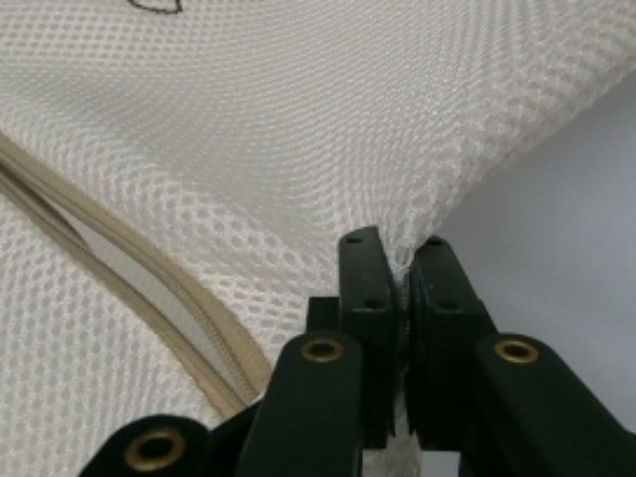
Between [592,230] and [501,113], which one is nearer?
[501,113]

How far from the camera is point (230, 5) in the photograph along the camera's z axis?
0.713 ft

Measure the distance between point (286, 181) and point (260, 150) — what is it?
0.76 inches

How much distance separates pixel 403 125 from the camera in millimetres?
151

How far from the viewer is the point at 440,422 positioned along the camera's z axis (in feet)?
0.25

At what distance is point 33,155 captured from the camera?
17.2 cm

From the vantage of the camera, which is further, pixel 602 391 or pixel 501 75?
pixel 602 391

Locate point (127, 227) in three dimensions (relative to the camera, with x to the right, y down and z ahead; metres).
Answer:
(-0.052, -0.003, 0.142)

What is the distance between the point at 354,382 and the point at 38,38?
0.683 feet

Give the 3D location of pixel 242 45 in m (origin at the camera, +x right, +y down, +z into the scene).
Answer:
(-0.030, -0.077, 0.207)

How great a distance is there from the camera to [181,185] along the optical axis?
143mm

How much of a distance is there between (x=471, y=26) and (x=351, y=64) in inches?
1.75

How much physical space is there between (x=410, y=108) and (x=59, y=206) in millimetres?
113

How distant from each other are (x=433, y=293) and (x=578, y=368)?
0.09 meters

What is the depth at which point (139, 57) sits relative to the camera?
0.21m

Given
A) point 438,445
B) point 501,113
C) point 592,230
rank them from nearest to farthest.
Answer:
1. point 438,445
2. point 501,113
3. point 592,230

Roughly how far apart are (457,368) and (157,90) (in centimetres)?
16.5

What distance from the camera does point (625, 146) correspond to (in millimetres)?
180

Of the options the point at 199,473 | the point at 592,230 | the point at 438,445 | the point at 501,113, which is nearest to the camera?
the point at 199,473

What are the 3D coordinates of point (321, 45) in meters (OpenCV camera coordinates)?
(0.002, -0.073, 0.195)

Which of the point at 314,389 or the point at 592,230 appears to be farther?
the point at 592,230

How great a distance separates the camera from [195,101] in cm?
19.2

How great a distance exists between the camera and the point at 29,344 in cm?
14.1
